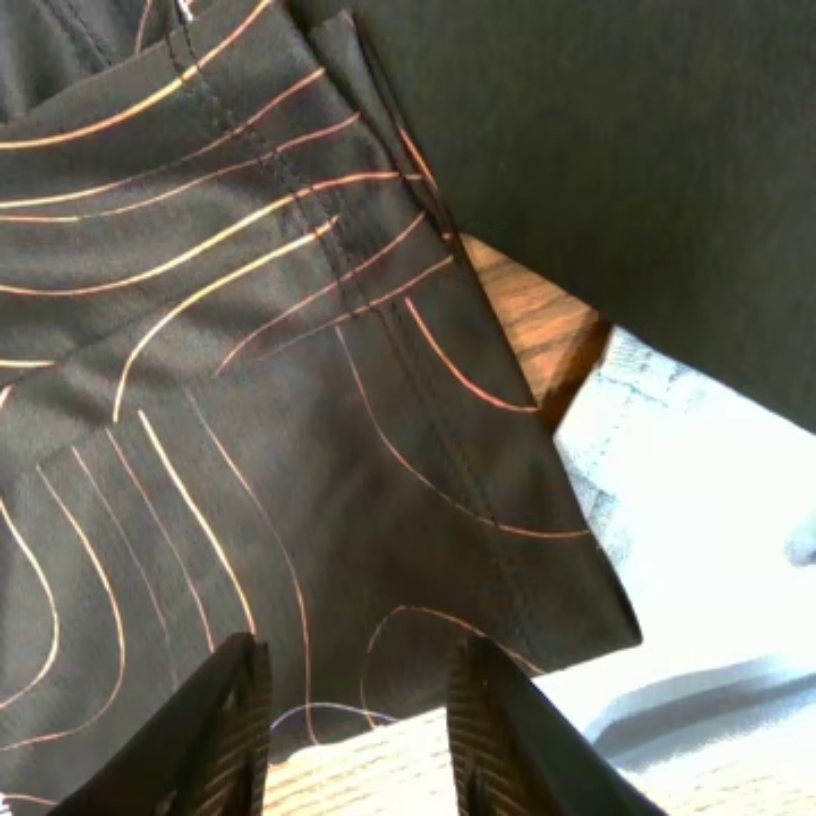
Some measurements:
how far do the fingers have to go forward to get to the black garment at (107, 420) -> Looks like 64 mm.
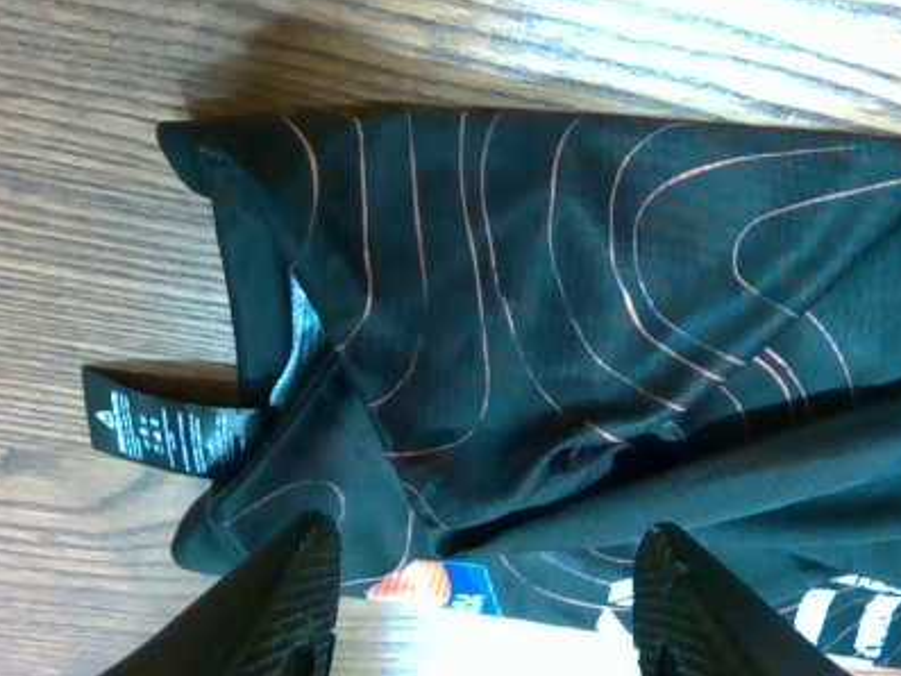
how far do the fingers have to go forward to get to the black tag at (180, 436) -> Looks like 88 mm.
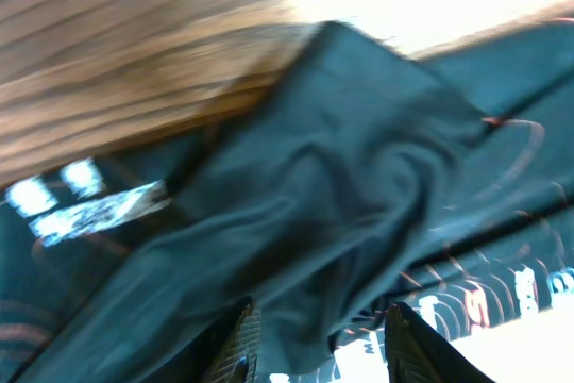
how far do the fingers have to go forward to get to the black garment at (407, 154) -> Looks like 67 mm.
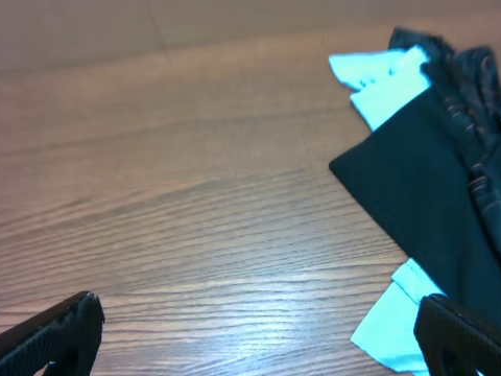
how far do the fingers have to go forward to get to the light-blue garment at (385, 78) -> Looks like 393 mm.
